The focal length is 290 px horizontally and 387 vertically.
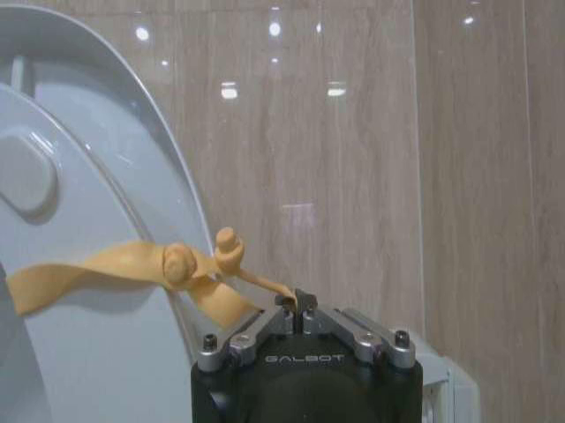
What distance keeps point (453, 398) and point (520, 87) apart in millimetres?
311

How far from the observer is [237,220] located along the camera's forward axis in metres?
0.542

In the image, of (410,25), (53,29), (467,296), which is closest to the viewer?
(53,29)

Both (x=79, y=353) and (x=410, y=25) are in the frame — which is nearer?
(x=79, y=353)

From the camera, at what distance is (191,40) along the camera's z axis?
56.1 cm

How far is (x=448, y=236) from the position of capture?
472 mm

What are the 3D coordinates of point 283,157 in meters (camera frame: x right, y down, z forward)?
(-0.001, -0.085, 0.551)

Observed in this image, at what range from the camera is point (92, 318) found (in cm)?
17.3

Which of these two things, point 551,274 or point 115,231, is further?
point 551,274

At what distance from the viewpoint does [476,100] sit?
0.395 meters

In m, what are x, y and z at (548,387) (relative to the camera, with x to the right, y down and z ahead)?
(0.275, 0.134, 0.292)

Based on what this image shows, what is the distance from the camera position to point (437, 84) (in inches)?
19.33

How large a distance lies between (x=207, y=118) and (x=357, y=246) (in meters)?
0.343

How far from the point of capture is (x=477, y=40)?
39.0 centimetres

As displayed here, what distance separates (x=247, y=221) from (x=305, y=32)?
0.307 m

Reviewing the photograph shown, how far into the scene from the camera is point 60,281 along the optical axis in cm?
16.8

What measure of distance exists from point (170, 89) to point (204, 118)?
3.14 inches
